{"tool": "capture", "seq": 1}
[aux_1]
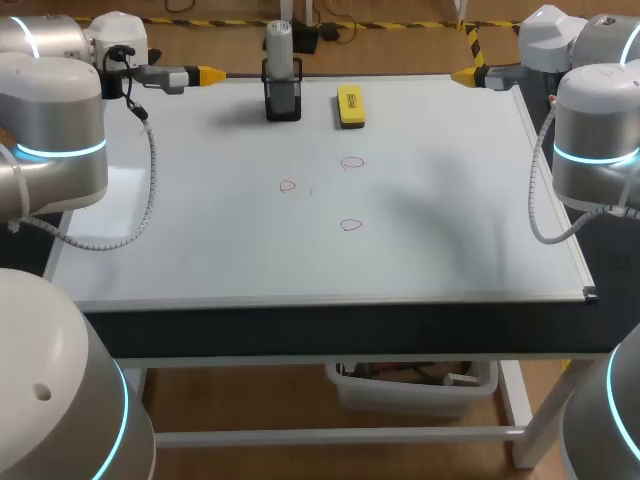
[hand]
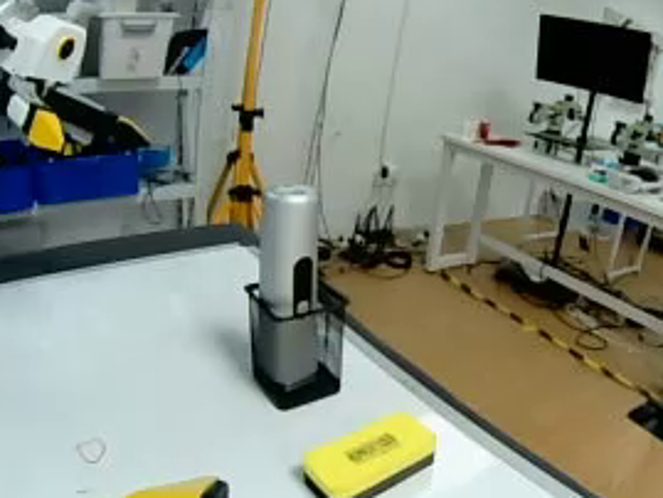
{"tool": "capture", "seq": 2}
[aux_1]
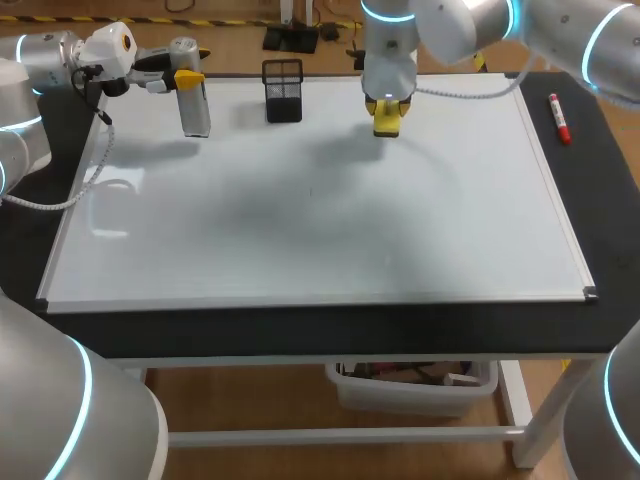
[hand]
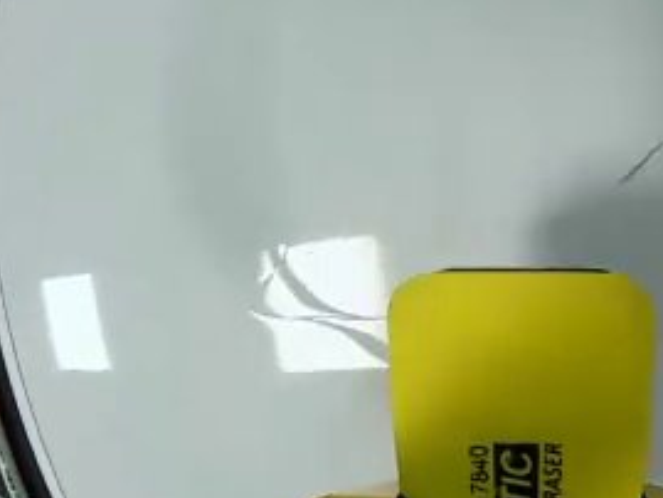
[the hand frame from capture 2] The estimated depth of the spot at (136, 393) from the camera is 0.2 m.
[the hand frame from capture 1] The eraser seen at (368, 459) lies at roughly 0.4 m from the camera.
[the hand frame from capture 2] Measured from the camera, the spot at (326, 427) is 0.2 m away.
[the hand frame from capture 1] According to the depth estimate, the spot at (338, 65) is 2.7 m from the camera.
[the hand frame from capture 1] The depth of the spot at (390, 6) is 2.7 m.
